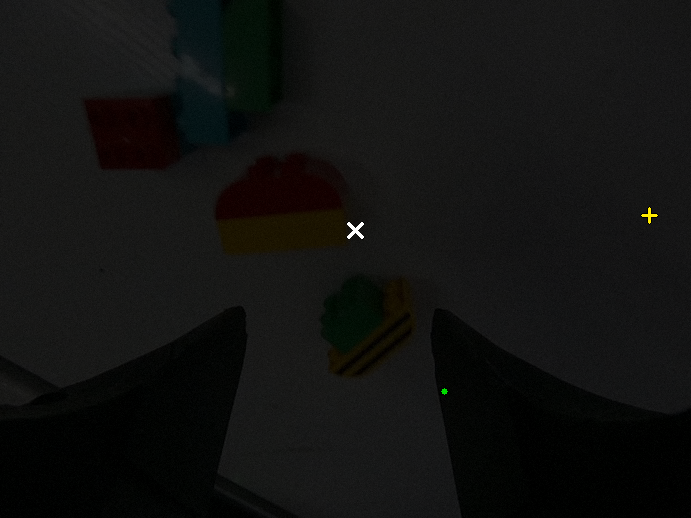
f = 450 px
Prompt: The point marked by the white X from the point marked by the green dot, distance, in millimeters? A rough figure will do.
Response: 136 millimetres.

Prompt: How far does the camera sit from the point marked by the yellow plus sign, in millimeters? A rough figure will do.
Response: 231 millimetres.

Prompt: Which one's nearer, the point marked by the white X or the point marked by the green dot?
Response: The point marked by the green dot.

